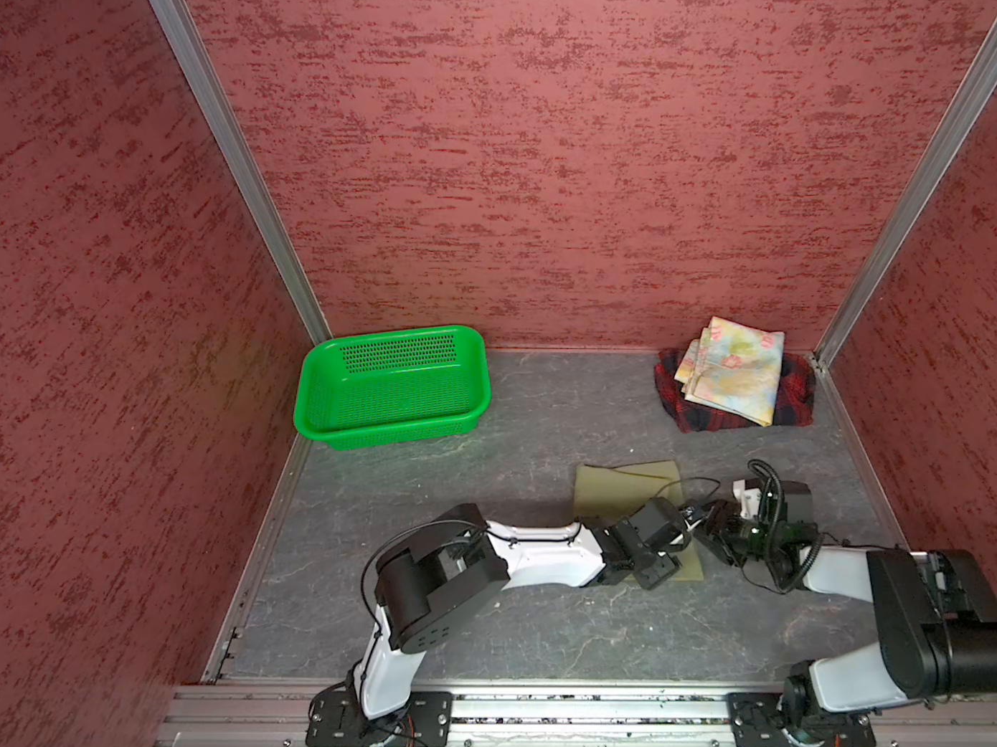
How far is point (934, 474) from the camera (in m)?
0.924
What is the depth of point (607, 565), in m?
0.639
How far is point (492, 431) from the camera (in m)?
1.093
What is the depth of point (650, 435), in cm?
109.6
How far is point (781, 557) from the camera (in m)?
0.716
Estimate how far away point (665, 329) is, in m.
1.221
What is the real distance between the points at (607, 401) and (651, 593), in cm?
42.5
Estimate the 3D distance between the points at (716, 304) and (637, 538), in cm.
67.2
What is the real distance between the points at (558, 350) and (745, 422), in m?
0.465
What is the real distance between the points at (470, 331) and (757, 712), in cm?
87.6
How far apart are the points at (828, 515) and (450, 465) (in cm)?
73.1
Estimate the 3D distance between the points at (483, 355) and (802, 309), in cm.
73.1
